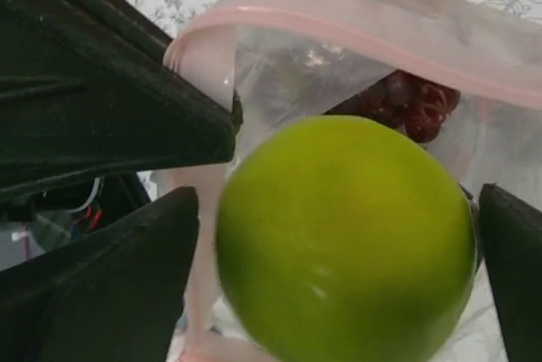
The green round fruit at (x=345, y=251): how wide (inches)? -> 2.6 inches.
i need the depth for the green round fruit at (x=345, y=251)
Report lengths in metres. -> 0.116 metres.
